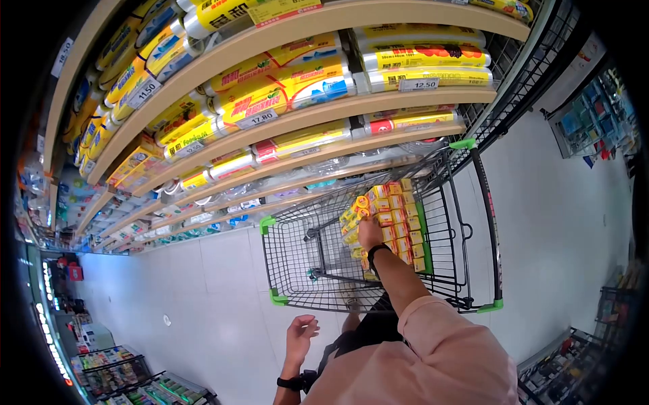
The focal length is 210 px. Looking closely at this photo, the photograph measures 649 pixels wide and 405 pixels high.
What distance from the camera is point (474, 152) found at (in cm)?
49.8

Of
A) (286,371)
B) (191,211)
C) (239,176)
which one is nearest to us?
(286,371)

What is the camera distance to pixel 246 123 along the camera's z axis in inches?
16.07

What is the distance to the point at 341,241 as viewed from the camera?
1.015 meters

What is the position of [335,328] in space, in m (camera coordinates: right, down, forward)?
(0.070, 0.871, 1.259)

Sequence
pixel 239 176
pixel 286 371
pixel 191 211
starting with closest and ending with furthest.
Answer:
pixel 286 371 < pixel 239 176 < pixel 191 211

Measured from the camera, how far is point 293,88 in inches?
14.85

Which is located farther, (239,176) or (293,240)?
(293,240)

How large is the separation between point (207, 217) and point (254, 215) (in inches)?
12.89

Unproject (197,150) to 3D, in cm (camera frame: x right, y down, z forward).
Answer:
(-32.9, -13.7, 45.7)

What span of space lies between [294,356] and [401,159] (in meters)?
0.784

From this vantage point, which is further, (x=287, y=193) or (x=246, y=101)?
(x=287, y=193)

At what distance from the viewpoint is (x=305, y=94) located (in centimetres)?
37.1

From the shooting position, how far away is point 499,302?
391mm

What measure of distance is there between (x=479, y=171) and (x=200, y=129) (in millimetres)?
756

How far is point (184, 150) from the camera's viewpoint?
44.5cm

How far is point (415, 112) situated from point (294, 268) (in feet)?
2.893

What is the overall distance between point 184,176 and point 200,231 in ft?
3.167

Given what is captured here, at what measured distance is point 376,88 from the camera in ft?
1.187

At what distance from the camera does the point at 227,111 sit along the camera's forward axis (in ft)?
1.341

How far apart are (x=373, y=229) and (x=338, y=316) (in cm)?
105.8

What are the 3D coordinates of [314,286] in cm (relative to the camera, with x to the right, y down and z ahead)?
(-5.2, 41.8, 98.6)
